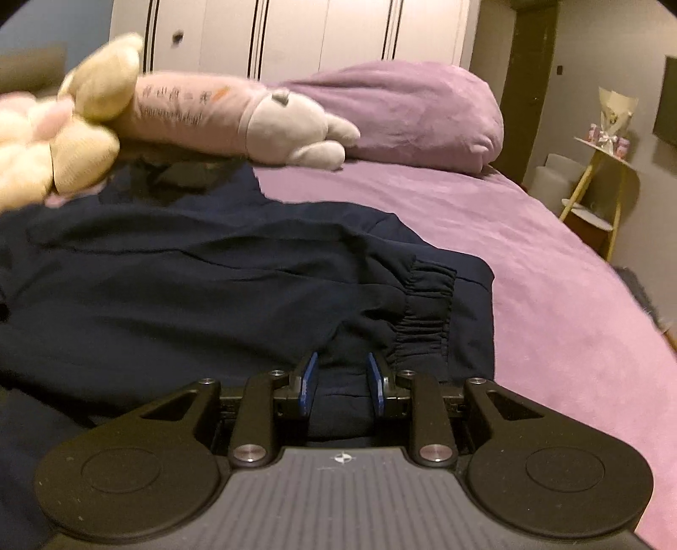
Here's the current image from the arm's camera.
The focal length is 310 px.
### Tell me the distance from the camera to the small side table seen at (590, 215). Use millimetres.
The range from the camera to the small side table seen at (590, 215) is 1414 millimeters.

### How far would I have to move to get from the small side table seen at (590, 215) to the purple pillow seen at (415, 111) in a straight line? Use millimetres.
A straight line from the small side table seen at (590, 215) to the purple pillow seen at (415, 111) would be 1583 millimeters long.

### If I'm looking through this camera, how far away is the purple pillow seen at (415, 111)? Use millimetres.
The purple pillow seen at (415, 111) lies at roughly 549 millimeters from the camera.

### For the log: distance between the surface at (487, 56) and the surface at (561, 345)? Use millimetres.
distance from the surface at (487, 56) to the surface at (561, 345) is roughly 3793 millimeters

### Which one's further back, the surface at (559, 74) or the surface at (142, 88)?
Of the surface at (559, 74) and the surface at (142, 88), the one with the larger depth is the surface at (559, 74).

